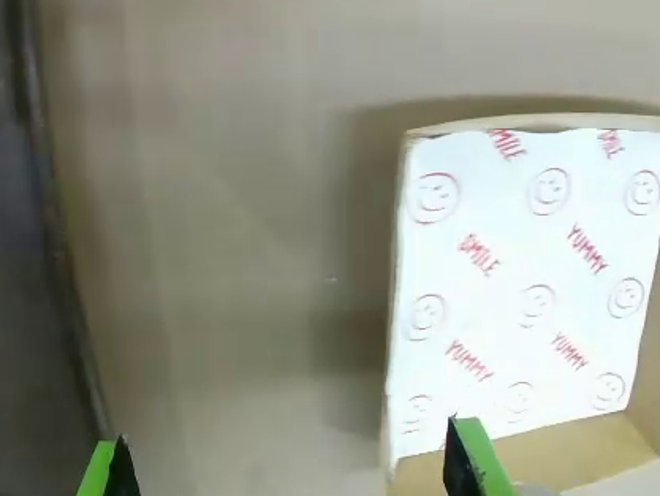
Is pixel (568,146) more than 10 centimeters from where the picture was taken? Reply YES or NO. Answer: YES
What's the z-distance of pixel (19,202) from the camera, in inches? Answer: 6.3 inches
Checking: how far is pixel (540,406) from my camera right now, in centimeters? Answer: 22.4 centimeters
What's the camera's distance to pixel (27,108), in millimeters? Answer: 151 millimeters
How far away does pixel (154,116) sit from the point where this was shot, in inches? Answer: 6.3 inches
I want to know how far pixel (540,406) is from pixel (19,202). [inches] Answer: 8.3 inches
